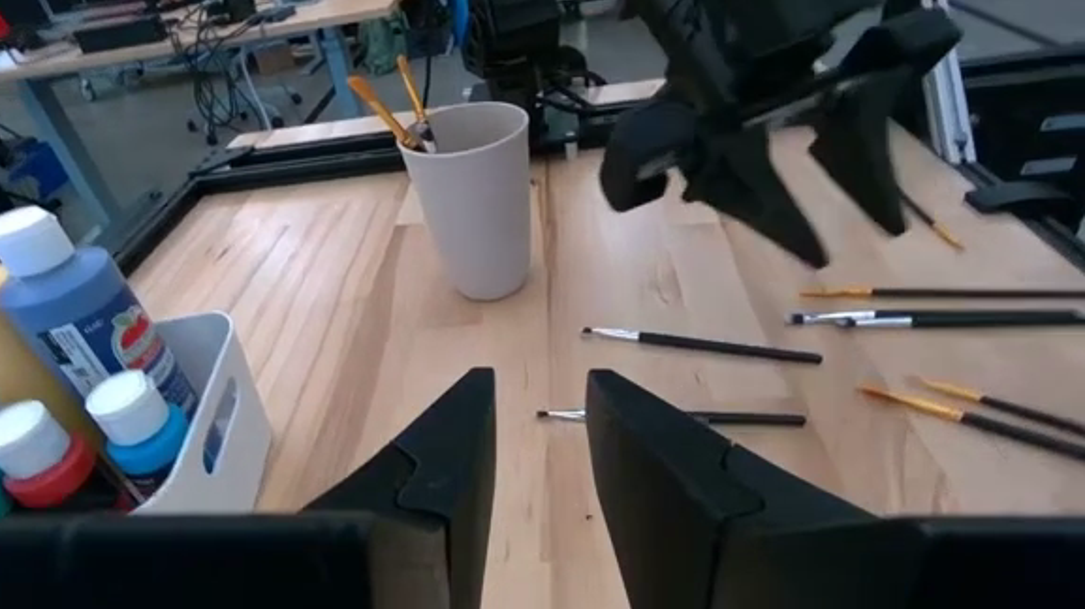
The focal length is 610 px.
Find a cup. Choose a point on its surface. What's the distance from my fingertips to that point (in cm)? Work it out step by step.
Where the fingertips would meet: pixel (544, 401), depth: about 11.0 cm
Cup: pixel (469, 196), depth: about 37.2 cm
Ahead = object depth - fingertip depth = 37.2 - 11.0 = 26.2 cm
Right of the fingertips: about -2.2 cm
Down from the fingertips: about -7.9 cm
Total distance = sqrt(ahead^2 + right^2 + down^2) = sqrt(26.2^2 + (-2.2)^2 + (-7.9)^2) = 27.5 cm
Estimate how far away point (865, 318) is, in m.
0.37
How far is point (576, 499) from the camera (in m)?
0.30
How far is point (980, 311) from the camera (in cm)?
35.8
